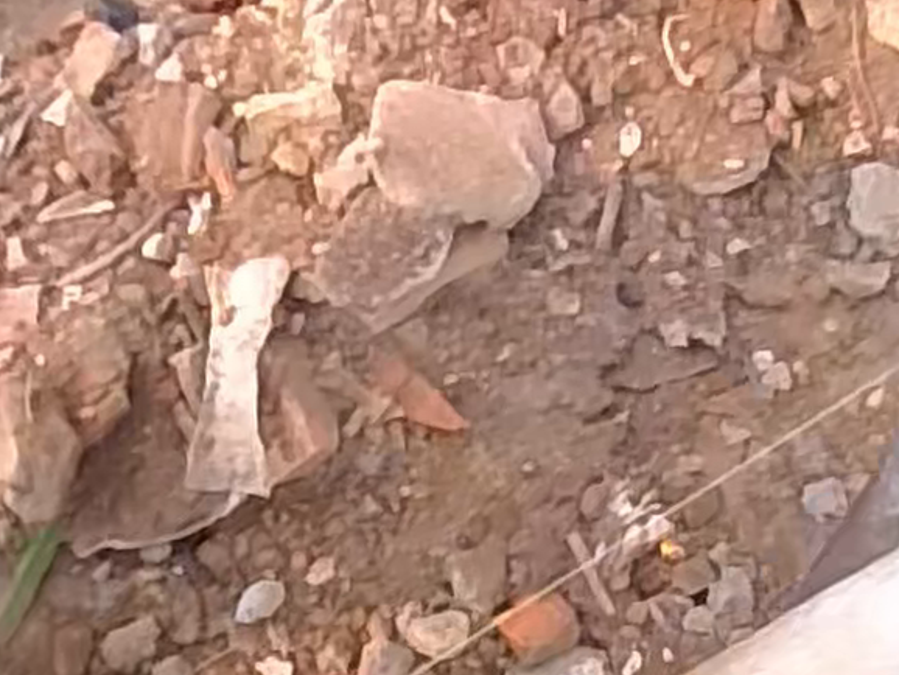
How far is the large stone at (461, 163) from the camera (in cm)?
80.9
